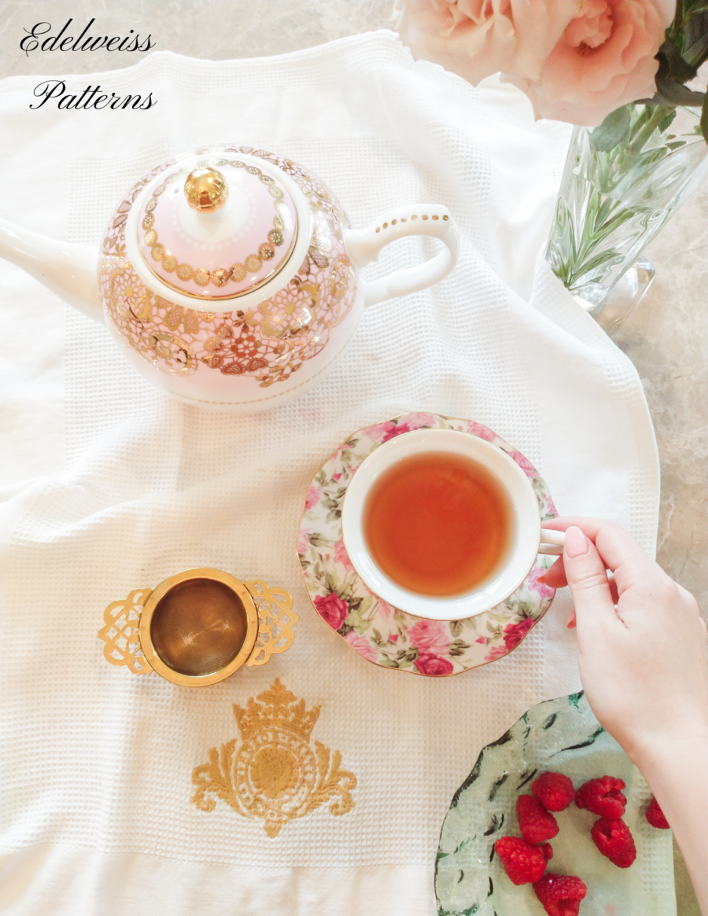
| the teacup filled with tea width | 10.4 cm |
| the teapot lid_width | 7.3 cm |
| the gold tea strainer width estimate | 6.4 cm |
| camera depth of the gold tea strainer | 48.1 cm |
| the floral rose saucer width estimate | 14.0 cm |
